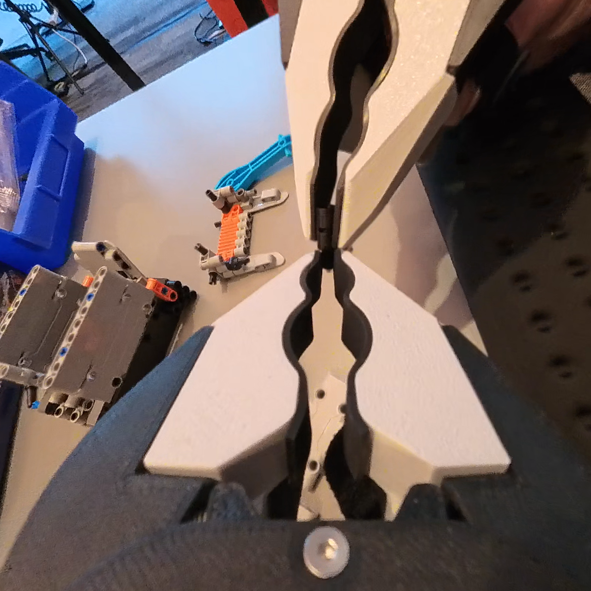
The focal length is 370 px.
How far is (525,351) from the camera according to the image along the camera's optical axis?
6.23 inches

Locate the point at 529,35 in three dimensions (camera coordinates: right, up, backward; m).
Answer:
(0.094, 0.104, -0.139)

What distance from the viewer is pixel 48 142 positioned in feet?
1.322

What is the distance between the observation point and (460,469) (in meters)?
0.061

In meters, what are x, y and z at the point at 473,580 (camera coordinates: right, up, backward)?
(0.023, -0.035, -0.045)

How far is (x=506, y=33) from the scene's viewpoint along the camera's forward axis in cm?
12.1

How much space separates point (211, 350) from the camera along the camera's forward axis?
9.0cm

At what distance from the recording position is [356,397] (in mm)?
75

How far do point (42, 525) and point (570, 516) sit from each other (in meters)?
0.079

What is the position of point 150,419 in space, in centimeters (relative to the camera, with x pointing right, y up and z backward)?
(-2.7, -2.3, -7.4)

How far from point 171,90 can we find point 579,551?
1.693 feet

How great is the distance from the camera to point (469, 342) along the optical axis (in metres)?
0.086

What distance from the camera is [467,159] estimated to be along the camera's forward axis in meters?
0.211

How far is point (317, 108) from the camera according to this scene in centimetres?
13.2
